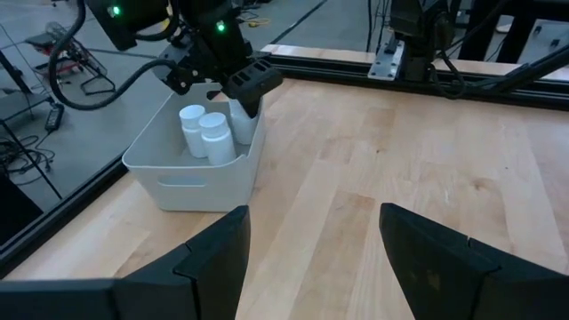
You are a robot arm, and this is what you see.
Which object, the surface at (506, 108) or the surface at (453, 172), has more distance to the camera?
Answer:
surface at (506, 108)
I wonder if the surface at (329, 304) is further away from the camera than the surface at (16, 44). Reply YES or NO.
Answer:
NO
From the camera's viewpoint, is the surface at (508, 242) closer in than the surface at (123, 169)? Reply YES or NO.
Answer:
YES
Find the distance between the surface at (302, 149) and the camera. Measure in centimeters. Number only.
Answer:
43.3
